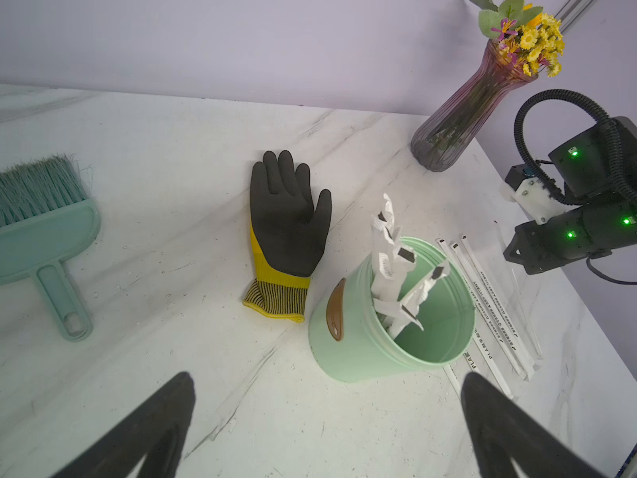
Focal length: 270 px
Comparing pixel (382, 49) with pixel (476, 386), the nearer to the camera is pixel (476, 386).
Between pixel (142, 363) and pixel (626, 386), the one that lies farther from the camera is pixel (626, 386).
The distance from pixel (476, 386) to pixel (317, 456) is 26.0 centimetres.
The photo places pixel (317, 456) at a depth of 28.0 centimetres.
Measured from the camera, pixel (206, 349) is 29.2 centimetres away.
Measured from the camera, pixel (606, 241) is 27.7 centimetres away.
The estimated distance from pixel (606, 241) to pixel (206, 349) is 44.6 centimetres.
